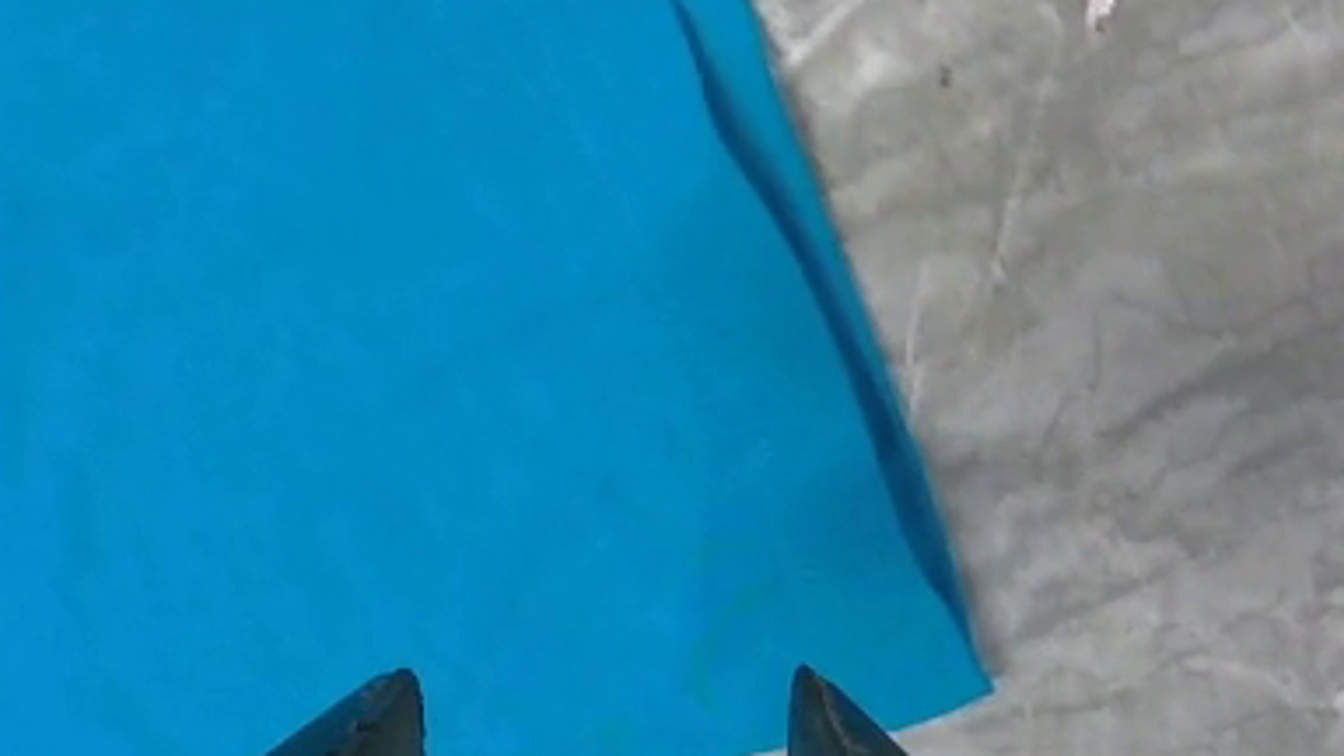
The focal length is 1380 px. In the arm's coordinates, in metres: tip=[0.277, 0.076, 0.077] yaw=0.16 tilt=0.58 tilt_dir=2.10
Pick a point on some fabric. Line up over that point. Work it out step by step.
Fabric: pixel (166, 232)
Going straight down, the gripper lands at: (718, 519)
Offset right in the image ~ -0.088 m
Offset up in the image ~ 0.041 m
Image right, in the arm's axes = (cos(yaw), sin(yaw)) = (cos(0.16), sin(0.16)) = (0.987, 0.159)
Image up, in the arm's axes = (-sin(yaw), cos(yaw)) = (-0.159, 0.987)
Move = offset right * image right + offset up * image up = -0.088 * (0.987, 0.159) + 0.041 * (-0.159, 0.987) = (-0.093, 0.026) m
New position = tip + move = (0.277, 0.076) + (-0.093, 0.026) = (0.184, 0.102) m
Length of the move = sqrt((-0.093)**2 + 0.026**2) = 0.097 m
Lined up before moving (within 0.02 m)? 0.097 >= 0.02, so no
